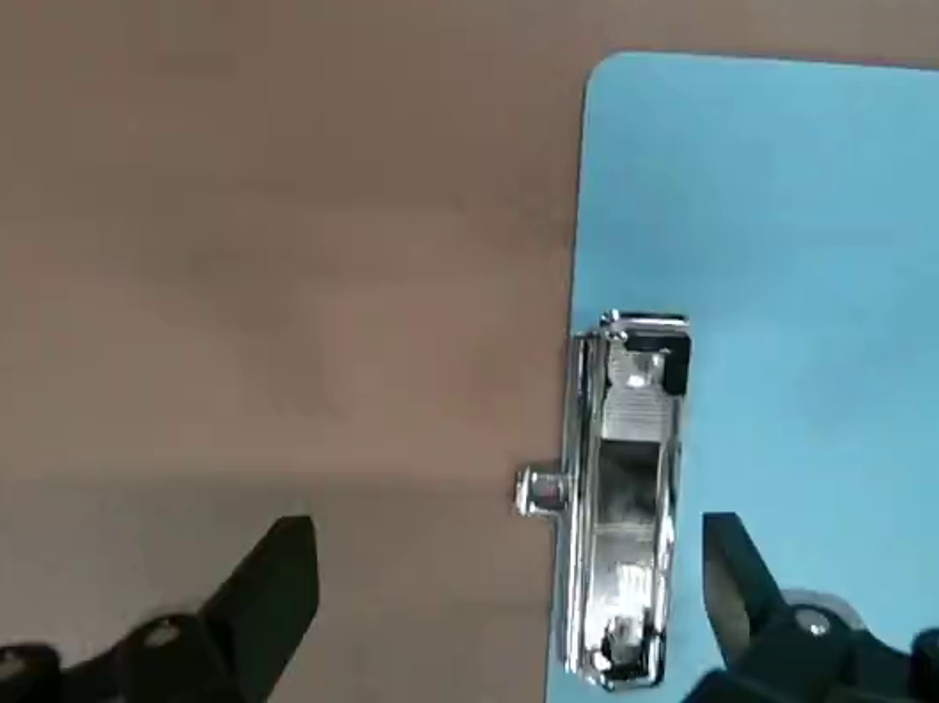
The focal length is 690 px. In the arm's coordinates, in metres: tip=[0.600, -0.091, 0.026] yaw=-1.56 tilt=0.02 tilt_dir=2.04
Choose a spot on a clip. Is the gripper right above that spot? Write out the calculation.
Clip: at (626, 491)
Where the gripper would land: (521, 487)
Offset right in the image ≈ 0.026 m
Offset up in the image ≈ 0.001 m
Image right, in the arm's axes = (cos(yaw), sin(yaw)) = (cos(-1.56), sin(-1.56)) = (0.011, -1.000)
Image up, in the arm's axes = (-sin(yaw), cos(yaw)) = (1.000, 0.011)
Move = offset right · image right + offset up · image up = 0.026 · (0.011, -1.000) + 0.001 · (1.000, 0.011) = (0.001, -0.026) m
Target = tip + move = (0.600, -0.091) + (0.001, -0.026) = (0.601, -0.117) m
Length of the move = √(0.001² + (-0.026)²) = 0.026 m
Lined up (within 0.02 m)? 0.026 ≥ 0.02, so no
